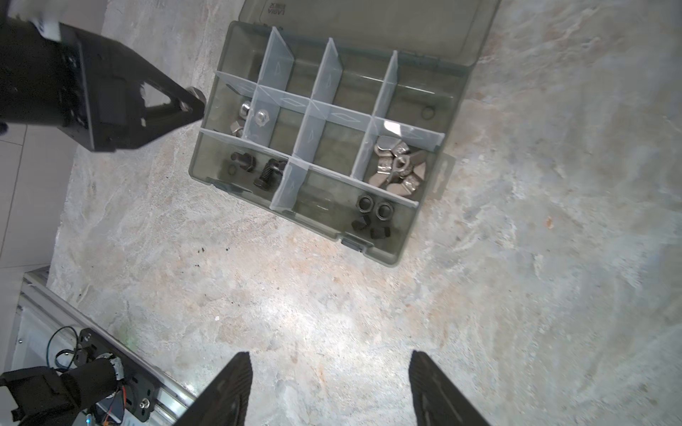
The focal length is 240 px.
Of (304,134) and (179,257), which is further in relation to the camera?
(179,257)

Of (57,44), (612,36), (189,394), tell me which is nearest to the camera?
(57,44)

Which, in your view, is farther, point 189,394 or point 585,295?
point 189,394

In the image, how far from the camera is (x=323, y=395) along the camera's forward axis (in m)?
0.323

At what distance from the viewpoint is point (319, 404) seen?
1.065ft

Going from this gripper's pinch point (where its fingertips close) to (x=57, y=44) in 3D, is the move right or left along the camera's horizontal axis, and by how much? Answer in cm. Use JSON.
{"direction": "left", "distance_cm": 16.5}

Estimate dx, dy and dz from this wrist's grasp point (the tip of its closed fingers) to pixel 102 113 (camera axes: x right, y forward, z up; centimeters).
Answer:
(-15.0, 6.6, 12.4)

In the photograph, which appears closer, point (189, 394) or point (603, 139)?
point (603, 139)

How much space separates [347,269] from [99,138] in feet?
0.849

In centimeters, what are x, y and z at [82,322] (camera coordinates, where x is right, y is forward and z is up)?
(-48.1, 46.6, -16.7)

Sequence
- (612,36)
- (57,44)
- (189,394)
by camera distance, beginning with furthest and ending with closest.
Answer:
(189,394) → (612,36) → (57,44)

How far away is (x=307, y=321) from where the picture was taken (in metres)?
0.330

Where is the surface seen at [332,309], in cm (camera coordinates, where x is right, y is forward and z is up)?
(0.5, 32.0, -10.0)

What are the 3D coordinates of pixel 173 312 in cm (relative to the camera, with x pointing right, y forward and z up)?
(-25.9, 40.0, -12.8)

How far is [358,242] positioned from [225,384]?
222 millimetres

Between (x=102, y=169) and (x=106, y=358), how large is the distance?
322 millimetres

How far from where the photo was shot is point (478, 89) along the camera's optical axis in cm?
26.9

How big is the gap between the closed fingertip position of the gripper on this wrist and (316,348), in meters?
0.253

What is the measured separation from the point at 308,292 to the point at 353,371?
0.111 m

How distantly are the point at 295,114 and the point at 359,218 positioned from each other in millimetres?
168

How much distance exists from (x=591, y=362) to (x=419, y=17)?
1.301 ft

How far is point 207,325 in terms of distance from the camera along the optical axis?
1.245ft

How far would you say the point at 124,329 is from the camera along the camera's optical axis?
17.11 inches

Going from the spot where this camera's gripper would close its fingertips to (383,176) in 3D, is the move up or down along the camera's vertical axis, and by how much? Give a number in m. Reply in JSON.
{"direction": "up", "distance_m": 0.108}

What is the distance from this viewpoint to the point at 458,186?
0.903 feet

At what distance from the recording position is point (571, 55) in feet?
0.803

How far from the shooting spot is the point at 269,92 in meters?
0.294
